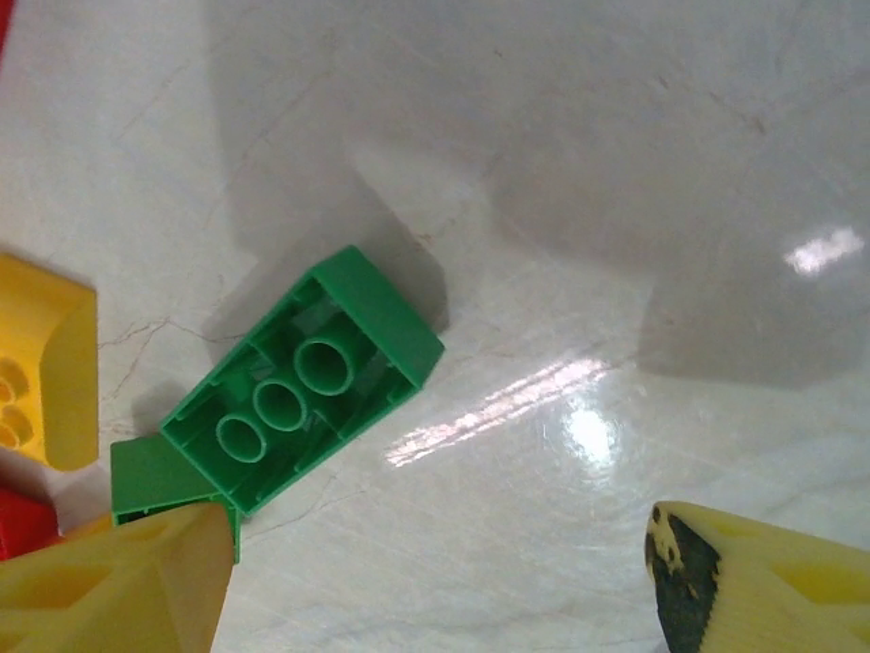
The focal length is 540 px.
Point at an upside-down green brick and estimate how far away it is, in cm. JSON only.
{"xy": [299, 395], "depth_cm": 11.4}
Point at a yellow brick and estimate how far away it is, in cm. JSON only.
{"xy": [41, 361], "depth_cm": 14.0}
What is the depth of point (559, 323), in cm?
11.4
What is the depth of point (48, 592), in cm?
7.0
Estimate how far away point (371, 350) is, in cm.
11.6
